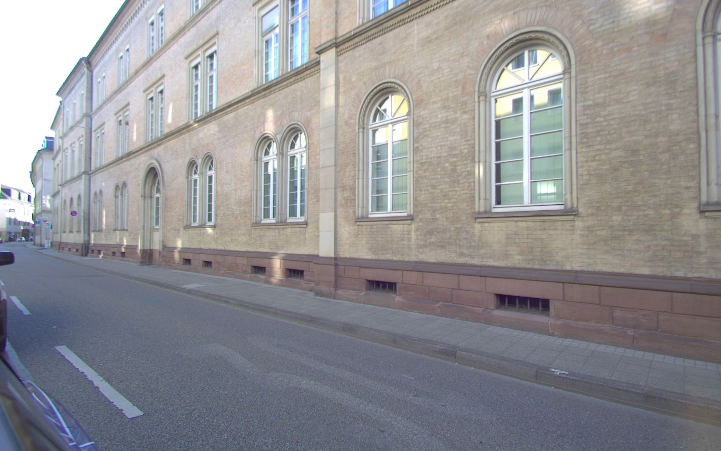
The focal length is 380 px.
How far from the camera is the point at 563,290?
5.47 m

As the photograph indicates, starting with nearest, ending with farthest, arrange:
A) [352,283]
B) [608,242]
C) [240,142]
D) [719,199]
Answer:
[719,199], [608,242], [352,283], [240,142]

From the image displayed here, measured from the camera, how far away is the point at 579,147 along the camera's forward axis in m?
5.43

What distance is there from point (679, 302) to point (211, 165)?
1432cm

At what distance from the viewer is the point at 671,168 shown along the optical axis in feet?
15.6

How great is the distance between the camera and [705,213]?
455cm

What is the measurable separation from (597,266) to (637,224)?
2.36 ft

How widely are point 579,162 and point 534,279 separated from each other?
176 centimetres

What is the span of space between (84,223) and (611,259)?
3205 centimetres

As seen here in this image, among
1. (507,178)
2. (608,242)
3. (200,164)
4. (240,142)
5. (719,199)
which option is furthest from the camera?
(200,164)

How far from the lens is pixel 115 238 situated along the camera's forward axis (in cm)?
2267

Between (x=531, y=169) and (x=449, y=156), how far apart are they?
55.7 inches

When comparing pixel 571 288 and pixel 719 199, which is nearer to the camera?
pixel 719 199

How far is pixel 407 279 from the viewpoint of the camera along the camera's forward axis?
24.2ft

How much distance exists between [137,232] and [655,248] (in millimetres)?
21573

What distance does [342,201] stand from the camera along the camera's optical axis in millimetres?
8744

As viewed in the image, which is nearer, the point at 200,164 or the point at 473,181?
the point at 473,181

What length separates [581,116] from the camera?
215 inches

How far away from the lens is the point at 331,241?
29.0 feet

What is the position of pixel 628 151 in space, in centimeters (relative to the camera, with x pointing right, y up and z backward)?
(356, 95, -505)

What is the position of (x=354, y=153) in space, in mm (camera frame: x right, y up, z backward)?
(-136, 1585, -8519)

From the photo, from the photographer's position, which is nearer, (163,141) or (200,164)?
(200,164)

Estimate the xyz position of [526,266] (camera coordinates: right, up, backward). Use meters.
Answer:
(2.60, -0.62, -5.93)
